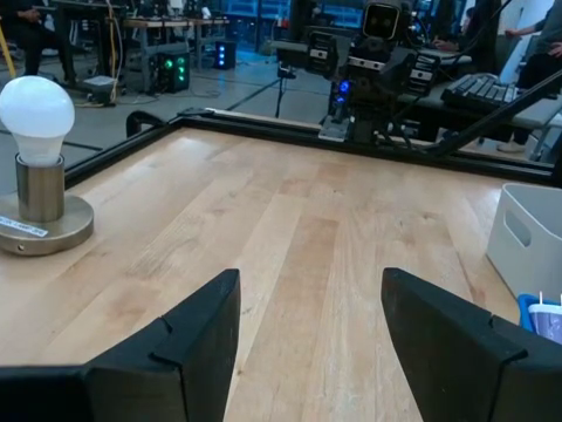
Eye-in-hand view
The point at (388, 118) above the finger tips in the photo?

yes

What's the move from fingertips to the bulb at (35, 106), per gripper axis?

21.5 cm to the left, 3.3 cm up and 23.7 cm forward

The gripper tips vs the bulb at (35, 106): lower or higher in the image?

lower

